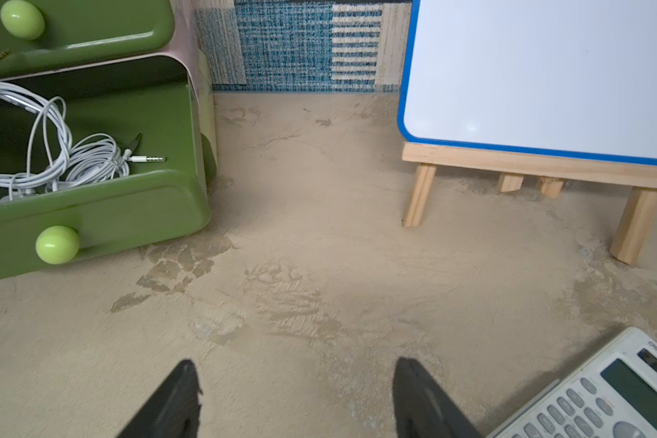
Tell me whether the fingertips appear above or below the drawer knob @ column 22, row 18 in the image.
In the image, the fingertips are below the drawer knob @ column 22, row 18.

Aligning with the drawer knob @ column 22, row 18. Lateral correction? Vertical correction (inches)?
7.7 inches to the left and 3.4 inches up to line up with the drawer knob @ column 22, row 18.

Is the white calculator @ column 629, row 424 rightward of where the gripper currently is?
yes

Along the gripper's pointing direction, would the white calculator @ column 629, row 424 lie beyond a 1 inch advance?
yes

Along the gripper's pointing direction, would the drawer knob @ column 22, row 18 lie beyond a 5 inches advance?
yes

